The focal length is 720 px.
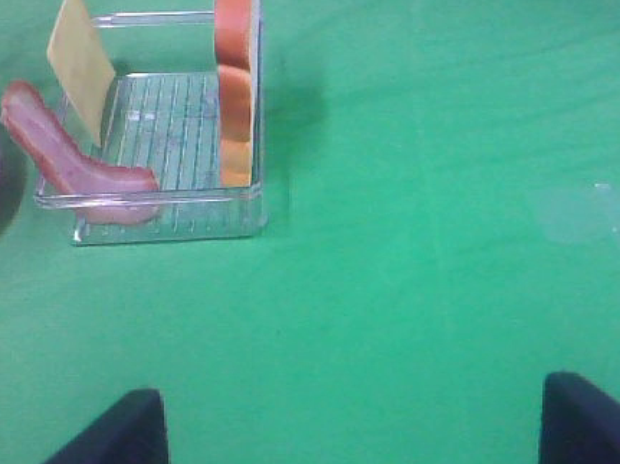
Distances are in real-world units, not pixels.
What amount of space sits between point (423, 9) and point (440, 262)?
0.909ft

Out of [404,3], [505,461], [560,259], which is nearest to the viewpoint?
[505,461]

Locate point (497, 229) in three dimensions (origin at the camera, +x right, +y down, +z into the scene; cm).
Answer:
(12.1, -0.2, 46.0)

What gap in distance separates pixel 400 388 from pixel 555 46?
1.129ft

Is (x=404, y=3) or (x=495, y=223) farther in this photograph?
(x=404, y=3)

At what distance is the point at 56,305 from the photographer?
1.413ft

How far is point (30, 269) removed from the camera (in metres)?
0.449

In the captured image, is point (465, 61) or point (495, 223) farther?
point (465, 61)

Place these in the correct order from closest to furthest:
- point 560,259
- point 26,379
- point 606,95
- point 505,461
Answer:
point 505,461, point 26,379, point 560,259, point 606,95

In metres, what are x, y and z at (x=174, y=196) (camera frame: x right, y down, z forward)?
(-0.082, -0.022, 0.443)

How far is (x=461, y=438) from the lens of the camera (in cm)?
36.7

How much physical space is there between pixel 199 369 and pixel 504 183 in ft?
0.784

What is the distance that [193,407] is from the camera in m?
0.385

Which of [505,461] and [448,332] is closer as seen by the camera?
[505,461]

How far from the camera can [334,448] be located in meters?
0.366

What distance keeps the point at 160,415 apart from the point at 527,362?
0.315m

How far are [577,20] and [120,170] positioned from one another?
401 millimetres

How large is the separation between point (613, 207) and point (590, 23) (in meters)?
0.214

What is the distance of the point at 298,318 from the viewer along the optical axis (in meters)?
0.420

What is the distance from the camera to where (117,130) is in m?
0.532

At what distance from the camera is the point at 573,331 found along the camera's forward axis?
407mm

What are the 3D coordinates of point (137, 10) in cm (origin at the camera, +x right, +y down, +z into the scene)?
(-14.7, -19.0, 63.1)

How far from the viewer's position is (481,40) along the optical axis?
592 mm
